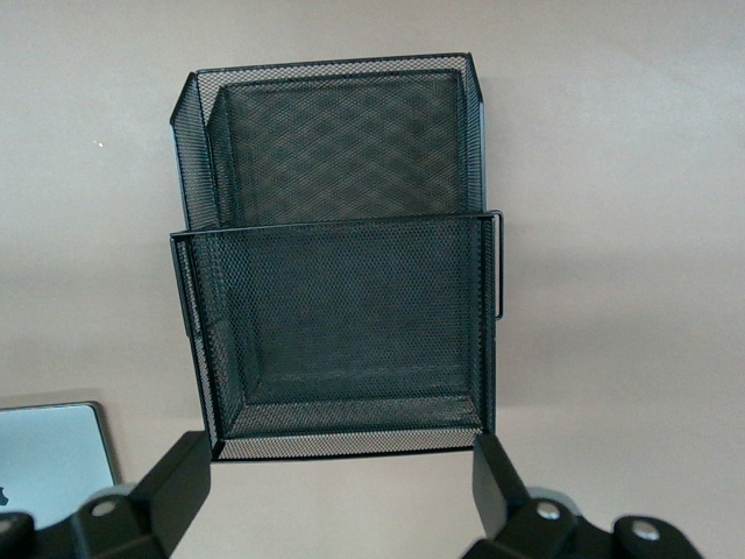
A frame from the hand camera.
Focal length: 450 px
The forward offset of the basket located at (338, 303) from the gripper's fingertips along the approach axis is 13.5 inches.
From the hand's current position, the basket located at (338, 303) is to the left.
